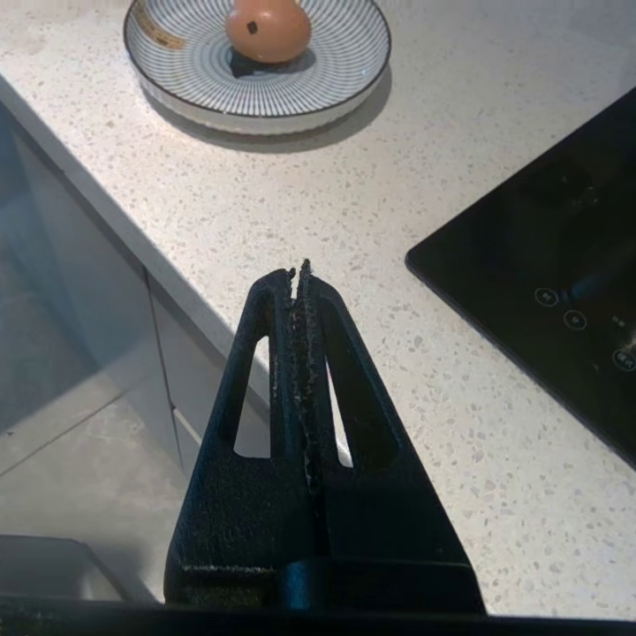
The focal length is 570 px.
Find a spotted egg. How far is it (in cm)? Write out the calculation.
Pixel: (267, 29)
Edge pixels: (226, 32), (311, 32)
Size in pixels = 311 - 226 = 85 px
Real size ≈ 5.6 cm
Distance = focal length × real size / size in pixels = 570 × 5.6 / 85 = 37.6 cm
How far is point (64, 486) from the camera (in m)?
1.08
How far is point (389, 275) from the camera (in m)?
0.32
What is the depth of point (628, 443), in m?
0.27
